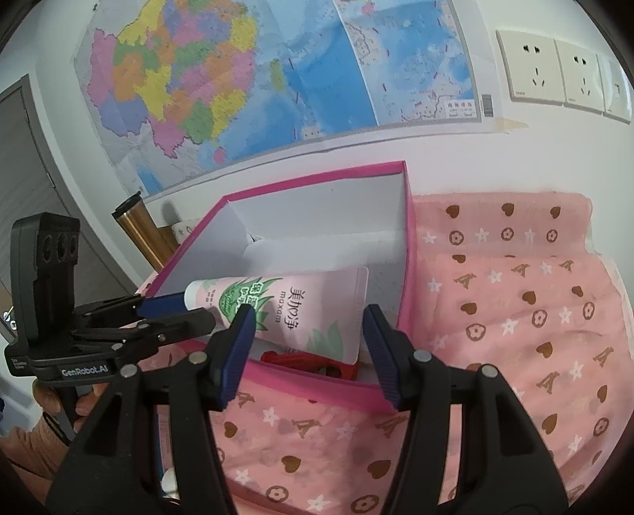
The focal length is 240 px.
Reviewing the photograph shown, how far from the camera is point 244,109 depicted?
306 millimetres

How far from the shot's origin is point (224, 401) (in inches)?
2.53

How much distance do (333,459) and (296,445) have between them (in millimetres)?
38

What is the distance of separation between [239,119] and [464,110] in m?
0.308

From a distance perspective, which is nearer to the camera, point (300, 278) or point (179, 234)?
point (300, 278)

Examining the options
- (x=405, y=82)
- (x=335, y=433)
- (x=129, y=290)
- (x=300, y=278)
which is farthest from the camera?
(x=129, y=290)

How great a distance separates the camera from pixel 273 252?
396 millimetres

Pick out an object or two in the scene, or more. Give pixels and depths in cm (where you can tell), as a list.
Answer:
- gold tumbler (143, 234): 44.6 cm
- tube (301, 309): 12.8 cm
- pink patterned cloth (515, 317)
- map (238, 79): 27.3 cm

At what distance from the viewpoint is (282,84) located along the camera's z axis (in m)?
0.262

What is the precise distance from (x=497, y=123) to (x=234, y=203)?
0.397 meters

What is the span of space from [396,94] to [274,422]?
371 millimetres

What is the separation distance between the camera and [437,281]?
25.1 cm

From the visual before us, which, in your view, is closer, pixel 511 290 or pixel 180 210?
pixel 511 290

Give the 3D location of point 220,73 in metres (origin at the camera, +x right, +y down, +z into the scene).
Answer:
(-0.129, -0.259, 0.271)

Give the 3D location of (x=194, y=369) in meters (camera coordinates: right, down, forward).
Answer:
(-0.038, 0.040, 0.068)

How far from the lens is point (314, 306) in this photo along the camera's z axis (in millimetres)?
125

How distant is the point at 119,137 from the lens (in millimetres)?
453

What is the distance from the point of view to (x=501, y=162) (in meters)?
0.217
